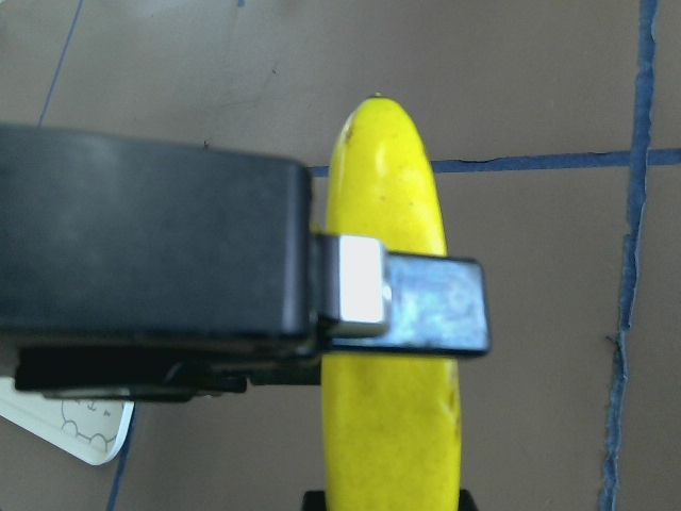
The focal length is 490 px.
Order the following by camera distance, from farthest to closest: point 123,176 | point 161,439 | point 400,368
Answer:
point 161,439 → point 400,368 → point 123,176

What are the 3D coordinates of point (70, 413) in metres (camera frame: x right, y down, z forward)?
(-0.289, 0.171, 0.524)

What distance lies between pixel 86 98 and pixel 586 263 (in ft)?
2.251

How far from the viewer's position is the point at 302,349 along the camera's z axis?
0.076 metres

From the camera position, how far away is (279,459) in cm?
37.4

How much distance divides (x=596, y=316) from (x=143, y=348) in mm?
276

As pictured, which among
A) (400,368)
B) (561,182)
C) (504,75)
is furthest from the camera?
(504,75)

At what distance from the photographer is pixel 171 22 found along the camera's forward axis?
0.626 meters

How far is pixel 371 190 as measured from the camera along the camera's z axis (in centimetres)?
11.4

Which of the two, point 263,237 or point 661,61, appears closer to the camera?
point 263,237

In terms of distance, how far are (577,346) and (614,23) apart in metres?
0.213

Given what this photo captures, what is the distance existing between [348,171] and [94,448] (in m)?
0.492

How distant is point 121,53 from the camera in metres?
0.676

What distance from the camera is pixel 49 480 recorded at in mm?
516

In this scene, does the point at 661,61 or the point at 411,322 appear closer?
the point at 411,322

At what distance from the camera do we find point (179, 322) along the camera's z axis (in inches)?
2.53

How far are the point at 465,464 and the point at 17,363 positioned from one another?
11.06 inches

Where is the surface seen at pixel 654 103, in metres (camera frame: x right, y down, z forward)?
(0.190, -0.091, 0.297)

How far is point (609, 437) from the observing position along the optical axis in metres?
0.267

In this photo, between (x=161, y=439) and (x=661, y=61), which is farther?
(x=161, y=439)

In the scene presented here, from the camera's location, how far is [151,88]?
60.9 centimetres

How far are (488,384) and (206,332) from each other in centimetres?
27.5

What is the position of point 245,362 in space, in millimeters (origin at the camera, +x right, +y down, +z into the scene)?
(-16, 19, 84)
